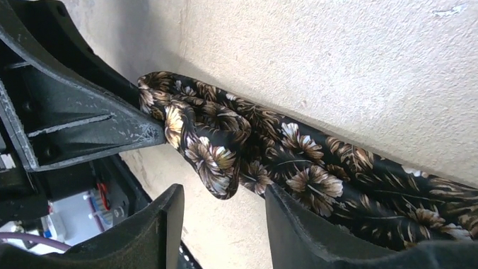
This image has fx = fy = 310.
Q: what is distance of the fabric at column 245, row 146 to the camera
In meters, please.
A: 0.162 m
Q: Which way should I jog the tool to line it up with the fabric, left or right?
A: right
